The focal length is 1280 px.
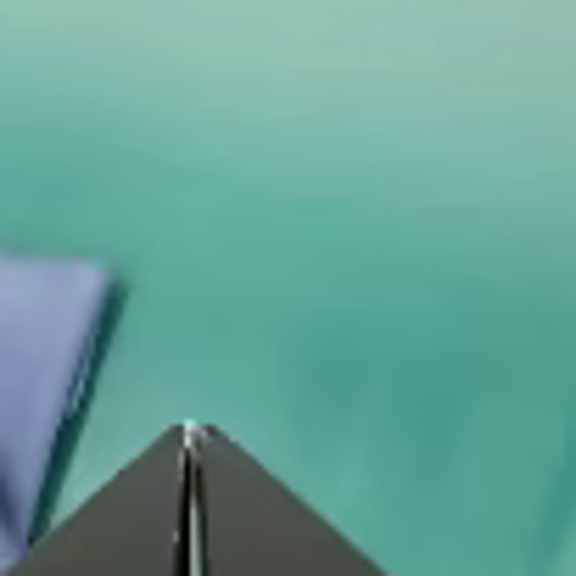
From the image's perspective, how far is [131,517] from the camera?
13.5 cm

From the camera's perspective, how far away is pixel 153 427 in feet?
1.897

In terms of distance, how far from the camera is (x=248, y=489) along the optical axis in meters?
0.149

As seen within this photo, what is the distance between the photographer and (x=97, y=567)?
122 millimetres
